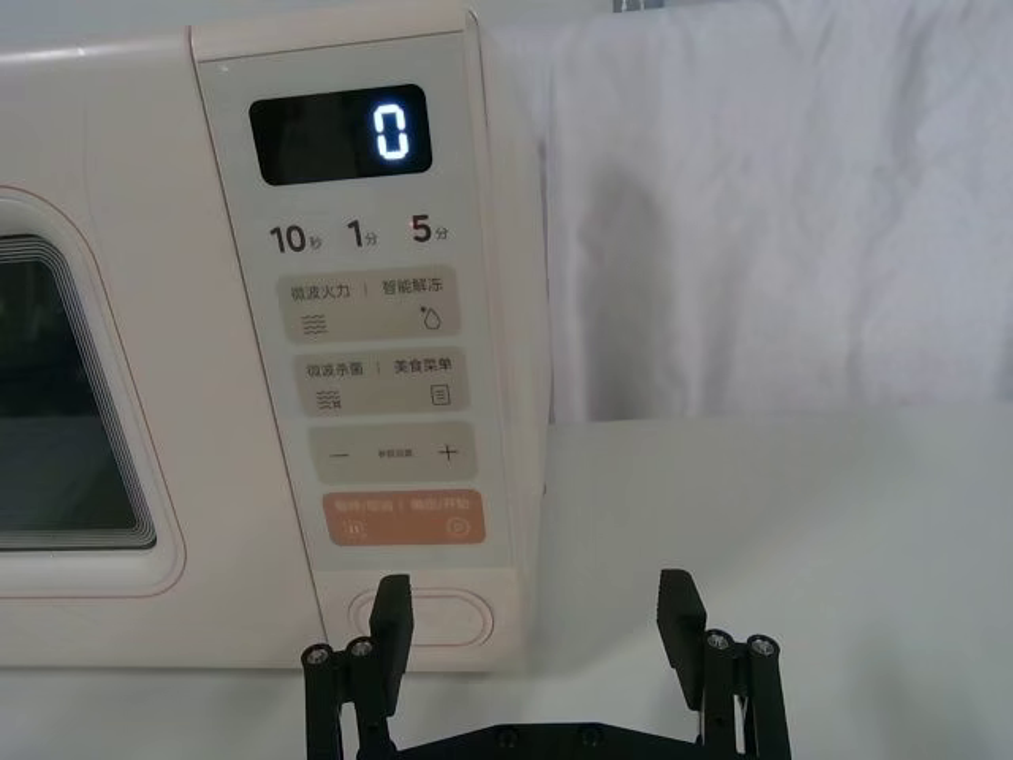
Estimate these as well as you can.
Between the button at x=431, y=452 and the display at x=356, y=133, which is nearer the lens? Answer: The display at x=356, y=133 and the button at x=431, y=452 differ in depth, and the closer of them is the display.
what is distance between the button at x=431, y=452 and the display at x=356, y=133
Report lengths in millimeters. Answer: The distance separating the button at x=431, y=452 and the display at x=356, y=133 is roughly 104 mm.
